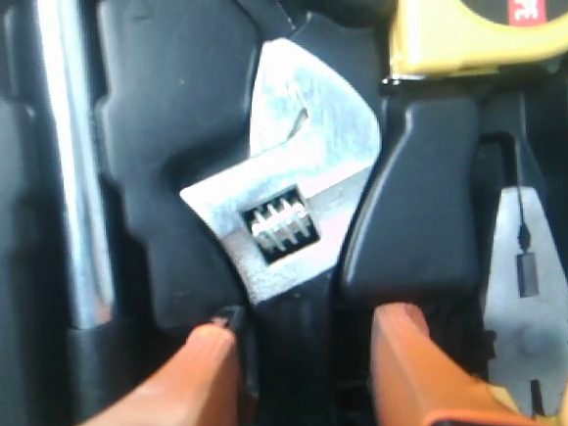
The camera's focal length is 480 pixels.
[INFO] the yellow tape measure at pixel 438,36 vertical misalignment, end effector frame (cm): up 7.2
[INFO] gripper lateral delta to the yellow tape measure at pixel 438,36 (cm): right 2.8
[INFO] viewer distance to the yellow tape measure at pixel 438,36 (cm): 10.5
